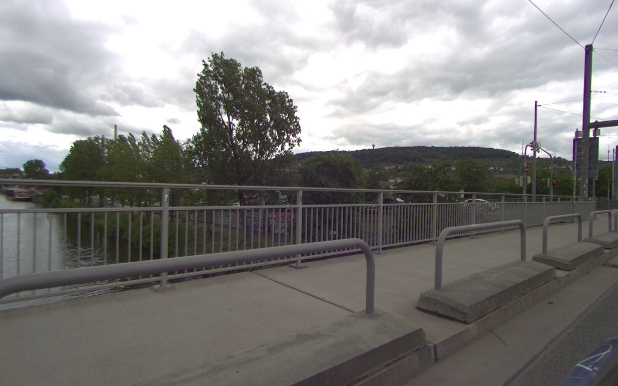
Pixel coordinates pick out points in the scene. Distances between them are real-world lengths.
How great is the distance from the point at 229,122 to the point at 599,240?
4576 cm

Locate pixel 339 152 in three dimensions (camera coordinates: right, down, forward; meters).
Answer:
(3.49, -4.46, 39.74)

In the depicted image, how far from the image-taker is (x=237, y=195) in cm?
4746

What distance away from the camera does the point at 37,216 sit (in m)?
3.80

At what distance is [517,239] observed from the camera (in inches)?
390

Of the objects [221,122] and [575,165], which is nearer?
[575,165]

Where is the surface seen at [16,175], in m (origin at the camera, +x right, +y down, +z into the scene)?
(-2.92, -0.17, 3.47)

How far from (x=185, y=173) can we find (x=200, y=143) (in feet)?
63.0

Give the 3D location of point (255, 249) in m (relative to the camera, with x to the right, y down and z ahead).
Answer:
(-7.21, 7.28, 46.38)

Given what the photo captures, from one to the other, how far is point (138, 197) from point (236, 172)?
42.2 meters

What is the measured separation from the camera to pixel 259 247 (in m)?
46.3

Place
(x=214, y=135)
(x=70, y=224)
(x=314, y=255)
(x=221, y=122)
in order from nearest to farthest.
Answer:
1. (x=70, y=224)
2. (x=314, y=255)
3. (x=214, y=135)
4. (x=221, y=122)

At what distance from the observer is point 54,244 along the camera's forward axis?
3681mm

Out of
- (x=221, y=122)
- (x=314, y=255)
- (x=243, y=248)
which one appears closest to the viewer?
(x=314, y=255)

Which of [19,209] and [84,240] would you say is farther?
[84,240]

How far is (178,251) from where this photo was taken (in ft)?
170

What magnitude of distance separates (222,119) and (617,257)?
47.4 m

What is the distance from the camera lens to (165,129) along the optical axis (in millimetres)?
72840

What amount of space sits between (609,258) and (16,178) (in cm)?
1112

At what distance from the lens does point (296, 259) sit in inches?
1305

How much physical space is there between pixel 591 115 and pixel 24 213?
2681 cm

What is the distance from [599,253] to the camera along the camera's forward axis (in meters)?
7.88

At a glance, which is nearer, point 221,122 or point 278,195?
point 278,195
